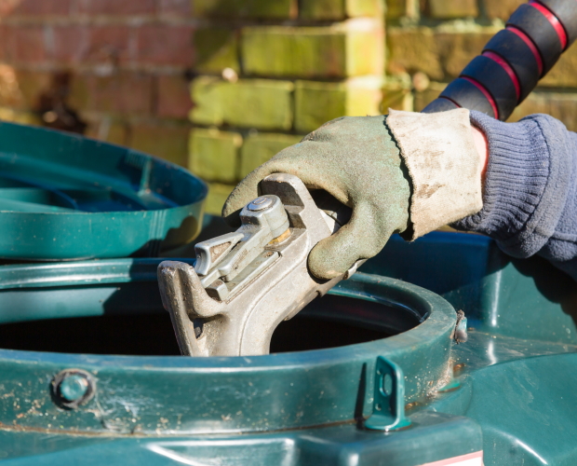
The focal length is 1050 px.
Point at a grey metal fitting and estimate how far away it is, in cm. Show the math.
Pixel: (249, 274)
Edges: (181, 350), (337, 203)
Size in pixels = √((337 - 181)² + (350 - 203)²) = 214 px
True size ≈ 15.7 cm
Depth = focal length · true size / size in pixels = 1050 · 15.7 / 214 = 77.0 cm
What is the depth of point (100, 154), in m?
1.132
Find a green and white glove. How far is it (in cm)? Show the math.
Pixel: (379, 180)
Edges: (222, 212), (477, 159)
Size in pixels = √((477 - 222)² + (212 - 159)²) = 260 px
True size ≈ 20.2 cm
Depth = focal length · true size / size in pixels = 1050 · 20.2 / 260 = 81.6 cm
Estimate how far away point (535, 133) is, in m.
0.877
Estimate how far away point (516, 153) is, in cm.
86.5
